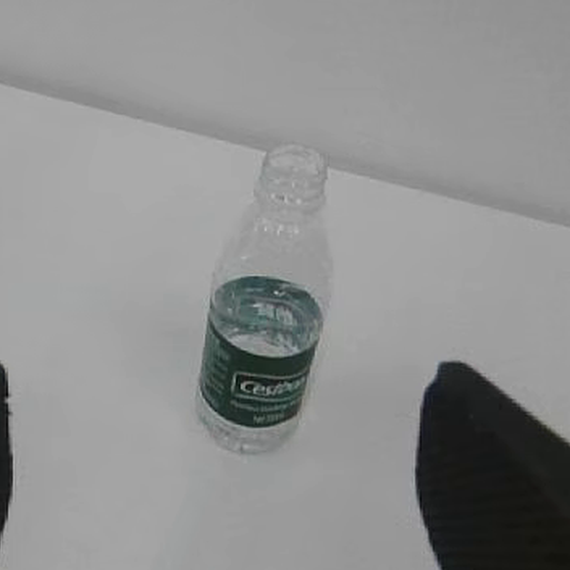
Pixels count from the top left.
From this photo, how wide is the bottle?
A) 0.06 m B) 0.04 m C) 0.08 m
Answer: A) 0.06 m
What's the range from the camera to the bottle?
A) 0.38 m B) 0.24 m
Answer: A) 0.38 m
